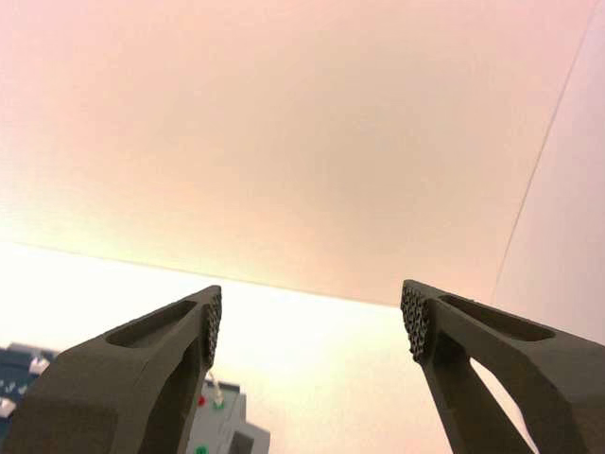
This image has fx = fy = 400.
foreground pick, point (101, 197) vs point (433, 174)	point (433, 174)
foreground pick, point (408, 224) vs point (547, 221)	point (547, 221)
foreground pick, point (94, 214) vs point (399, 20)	point (399, 20)
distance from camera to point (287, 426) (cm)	46
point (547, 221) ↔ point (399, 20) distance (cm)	33
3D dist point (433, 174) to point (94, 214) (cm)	59
